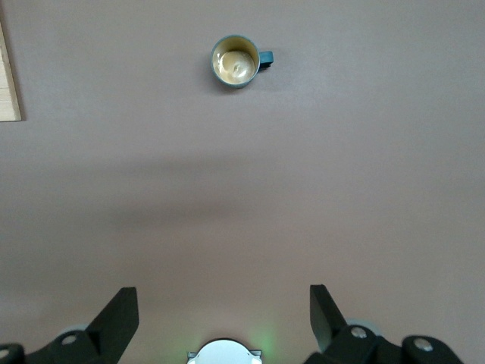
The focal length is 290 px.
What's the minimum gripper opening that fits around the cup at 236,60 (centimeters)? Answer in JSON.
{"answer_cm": 9.5}

